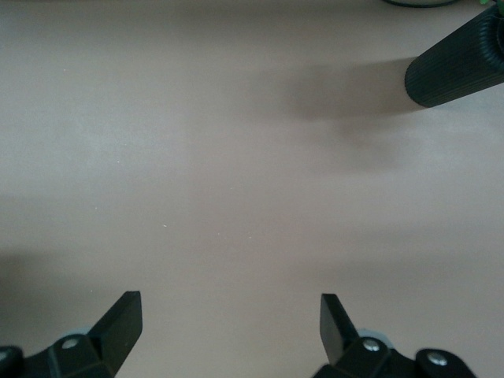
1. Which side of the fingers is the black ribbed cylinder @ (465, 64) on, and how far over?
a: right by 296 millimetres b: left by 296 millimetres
a: right by 296 millimetres
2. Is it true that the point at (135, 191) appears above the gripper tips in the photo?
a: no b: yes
b: yes
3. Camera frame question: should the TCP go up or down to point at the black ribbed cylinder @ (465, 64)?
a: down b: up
b: up
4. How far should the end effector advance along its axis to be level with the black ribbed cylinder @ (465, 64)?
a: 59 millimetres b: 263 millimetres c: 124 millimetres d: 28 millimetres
b: 263 millimetres
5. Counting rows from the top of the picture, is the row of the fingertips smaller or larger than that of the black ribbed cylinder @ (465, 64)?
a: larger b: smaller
a: larger
